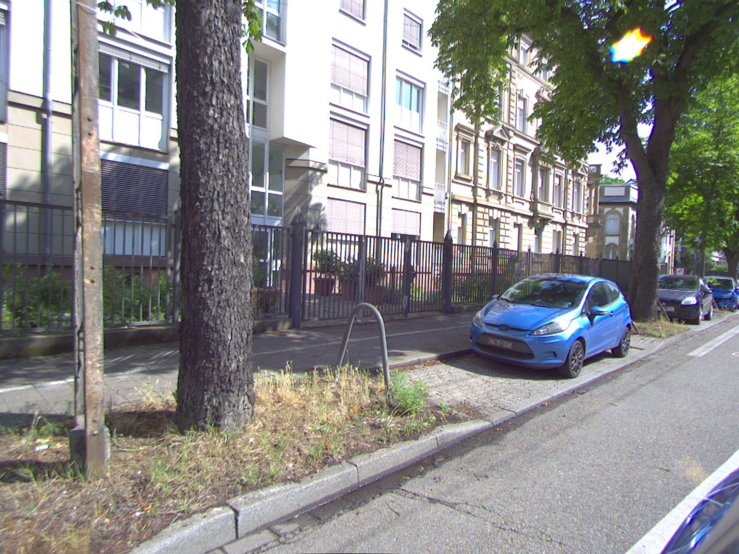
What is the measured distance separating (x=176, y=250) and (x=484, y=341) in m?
9.70

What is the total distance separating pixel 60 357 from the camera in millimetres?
5916

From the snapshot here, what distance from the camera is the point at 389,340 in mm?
8280

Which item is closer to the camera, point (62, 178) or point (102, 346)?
point (102, 346)

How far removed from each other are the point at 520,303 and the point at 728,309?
1628cm

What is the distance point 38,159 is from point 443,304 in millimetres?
10901

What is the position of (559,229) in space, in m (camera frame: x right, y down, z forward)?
(13.83, -3.34, 34.13)

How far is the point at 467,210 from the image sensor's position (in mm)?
24458

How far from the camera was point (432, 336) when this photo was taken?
9.00m

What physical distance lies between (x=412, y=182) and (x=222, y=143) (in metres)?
18.5

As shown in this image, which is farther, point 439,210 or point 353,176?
point 439,210

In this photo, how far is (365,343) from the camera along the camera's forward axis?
309 inches

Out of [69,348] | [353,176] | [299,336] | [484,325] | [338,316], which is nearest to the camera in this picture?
[69,348]

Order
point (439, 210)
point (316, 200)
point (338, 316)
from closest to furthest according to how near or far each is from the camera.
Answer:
point (338, 316) < point (316, 200) < point (439, 210)

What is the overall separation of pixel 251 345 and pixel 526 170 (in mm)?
25942

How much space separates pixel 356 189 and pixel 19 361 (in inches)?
557

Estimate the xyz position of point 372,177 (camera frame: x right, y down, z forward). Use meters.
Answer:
(0.12, -3.99, 19.03)

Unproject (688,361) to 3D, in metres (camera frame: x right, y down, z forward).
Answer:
(5.59, 1.43, 8.32)

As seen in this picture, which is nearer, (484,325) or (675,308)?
(484,325)

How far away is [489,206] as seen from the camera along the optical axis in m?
25.9

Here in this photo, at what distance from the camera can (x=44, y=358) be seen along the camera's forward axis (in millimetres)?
5802

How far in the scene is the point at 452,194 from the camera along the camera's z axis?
2347cm

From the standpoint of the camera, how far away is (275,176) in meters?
18.2
